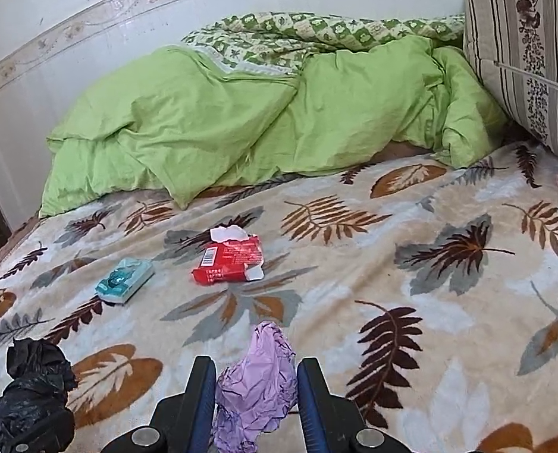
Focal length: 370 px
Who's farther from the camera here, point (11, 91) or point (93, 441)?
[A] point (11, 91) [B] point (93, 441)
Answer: [A]
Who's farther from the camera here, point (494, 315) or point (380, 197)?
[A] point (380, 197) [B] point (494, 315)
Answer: [A]
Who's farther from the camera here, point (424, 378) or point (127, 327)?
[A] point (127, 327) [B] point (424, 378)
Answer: [A]
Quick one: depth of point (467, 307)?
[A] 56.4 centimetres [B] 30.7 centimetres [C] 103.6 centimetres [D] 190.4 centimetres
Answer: [B]
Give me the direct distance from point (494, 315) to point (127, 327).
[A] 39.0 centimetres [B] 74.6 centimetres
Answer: [A]
